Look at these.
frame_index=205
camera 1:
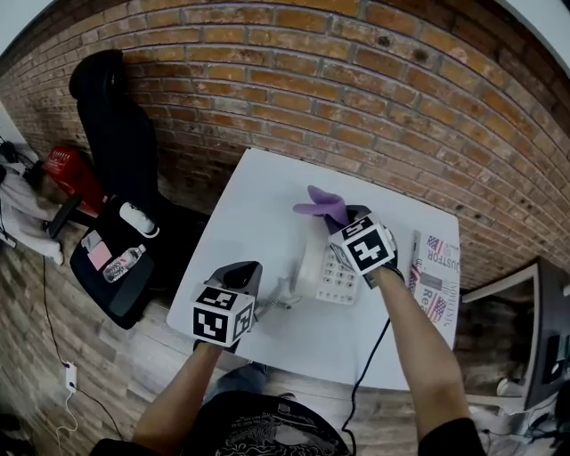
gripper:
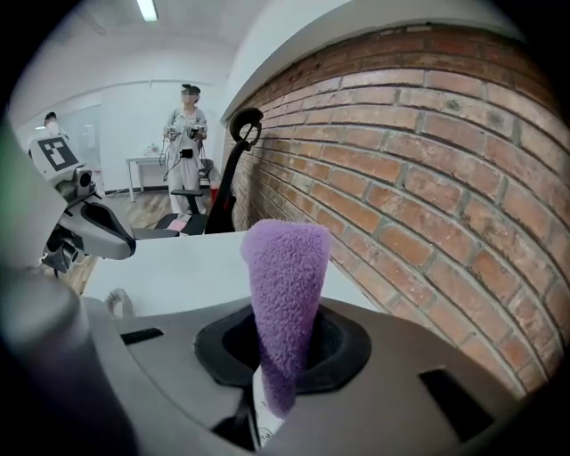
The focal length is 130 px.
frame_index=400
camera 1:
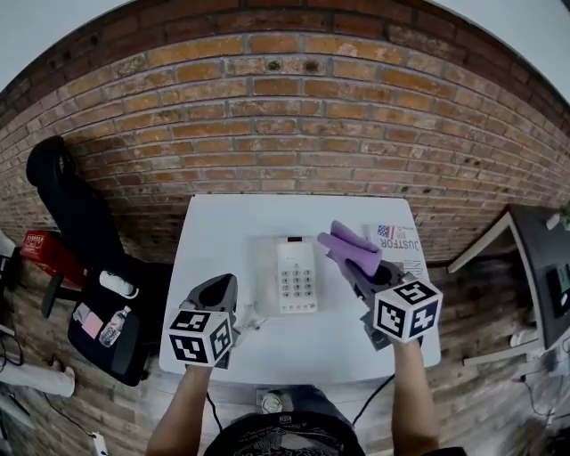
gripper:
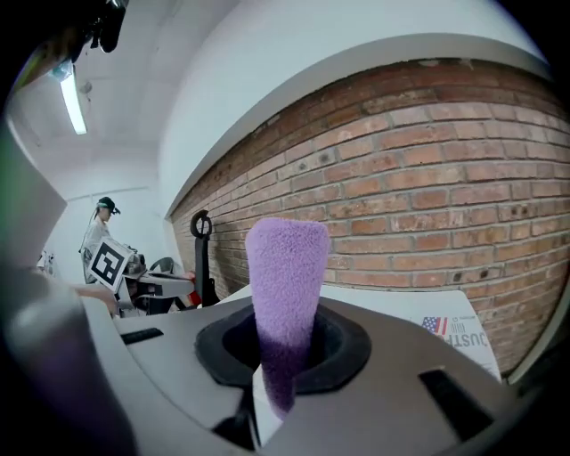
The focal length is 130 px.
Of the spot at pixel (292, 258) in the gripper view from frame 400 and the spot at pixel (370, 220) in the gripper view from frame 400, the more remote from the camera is the spot at pixel (370, 220) in the gripper view from frame 400.
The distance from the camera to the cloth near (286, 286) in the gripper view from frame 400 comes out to 6 cm.
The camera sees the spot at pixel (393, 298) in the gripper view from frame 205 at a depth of 23 cm.
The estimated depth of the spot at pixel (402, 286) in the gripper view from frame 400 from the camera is 33 cm.
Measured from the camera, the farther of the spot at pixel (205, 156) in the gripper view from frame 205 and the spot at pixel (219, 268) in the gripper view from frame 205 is the spot at pixel (205, 156) in the gripper view from frame 205.
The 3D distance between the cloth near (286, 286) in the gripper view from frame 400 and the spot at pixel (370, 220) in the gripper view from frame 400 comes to 40 cm.
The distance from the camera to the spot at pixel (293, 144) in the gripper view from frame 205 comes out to 49 cm.
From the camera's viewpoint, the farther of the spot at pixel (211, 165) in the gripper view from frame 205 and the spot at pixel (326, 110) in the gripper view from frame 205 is the spot at pixel (211, 165) in the gripper view from frame 205.
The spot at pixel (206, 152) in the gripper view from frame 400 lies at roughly 59 cm from the camera.
